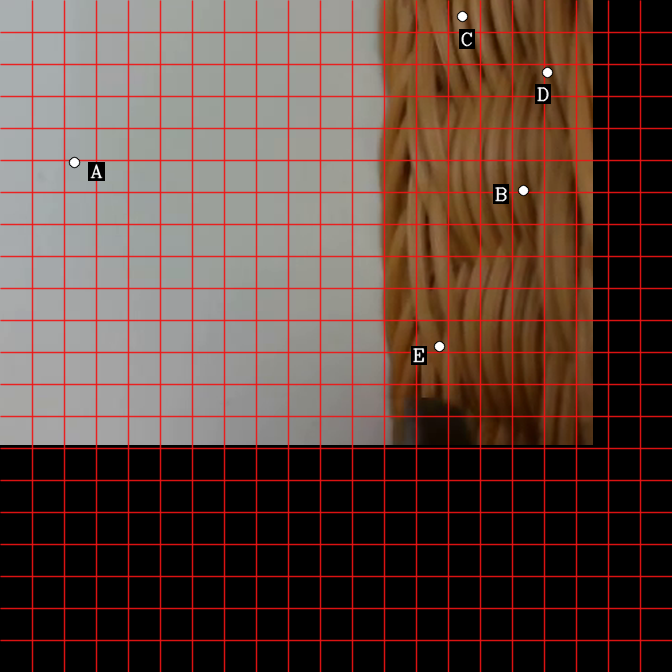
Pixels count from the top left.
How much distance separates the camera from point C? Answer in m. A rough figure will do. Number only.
0.12
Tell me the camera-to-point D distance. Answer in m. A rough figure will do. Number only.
0.11
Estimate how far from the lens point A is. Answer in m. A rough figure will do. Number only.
0.13
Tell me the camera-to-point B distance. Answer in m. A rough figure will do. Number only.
0.11
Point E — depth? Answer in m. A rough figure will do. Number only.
0.12
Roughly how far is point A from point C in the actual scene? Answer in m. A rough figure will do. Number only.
0.06
